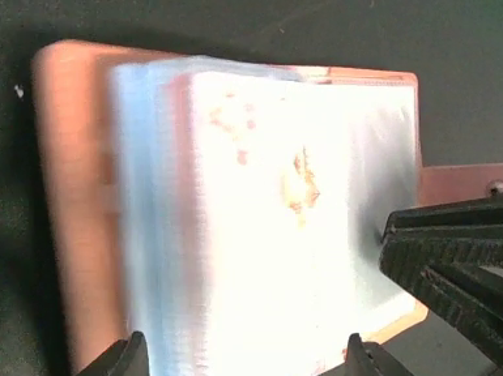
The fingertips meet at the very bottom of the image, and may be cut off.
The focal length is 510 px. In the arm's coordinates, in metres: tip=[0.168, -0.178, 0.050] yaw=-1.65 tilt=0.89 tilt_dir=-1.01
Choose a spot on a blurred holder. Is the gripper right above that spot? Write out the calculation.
Blurred holder: at (75, 187)
Where the gripper would land: (150, 335)
Offset right in the picture ≈ -0.016 m
Offset up in the picture ≈ 0.034 m
Picture right, in the arm's axes = (cos(yaw), sin(yaw)) = (cos(-1.65), sin(-1.65)) = (-0.079, -0.997)
Picture up, in the arm's axes = (-sin(yaw), cos(yaw)) = (0.997, -0.079)
Move = offset right · picture right + offset up · picture up = -0.016 · (-0.079, -0.997) + 0.034 · (0.997, -0.079) = (0.035, 0.013) m
New position = tip + move = (0.168, -0.178) + (0.035, 0.013) = (0.203, -0.165) m
Distance to move = √(0.035² + 0.013²) = 0.037 m
Lined up (within 0.02 m)? 0.037 ≥ 0.02, so no
